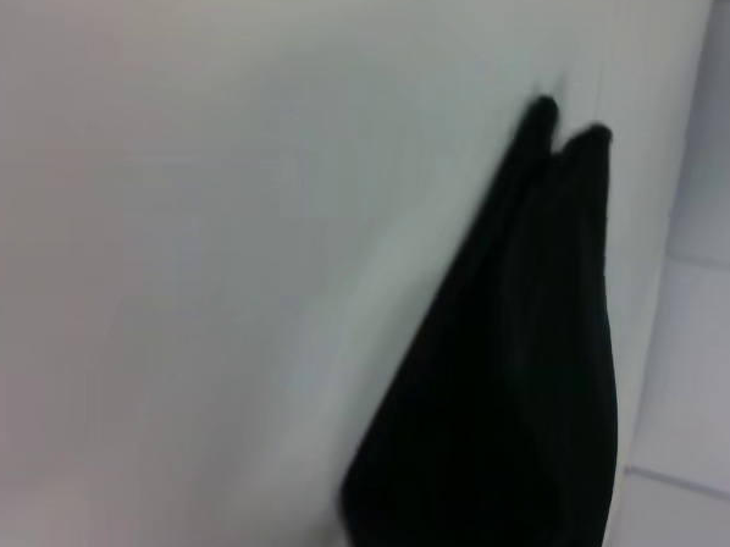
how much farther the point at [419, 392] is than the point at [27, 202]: 13.3cm
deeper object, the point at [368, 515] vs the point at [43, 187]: the point at [368, 515]
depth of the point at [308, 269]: 14.7cm
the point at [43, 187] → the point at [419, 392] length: 14.9cm
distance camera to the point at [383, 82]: 16.2cm
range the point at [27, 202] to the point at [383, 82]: 9.4cm
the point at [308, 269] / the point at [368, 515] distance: 8.1cm
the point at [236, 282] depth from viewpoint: 12.5cm
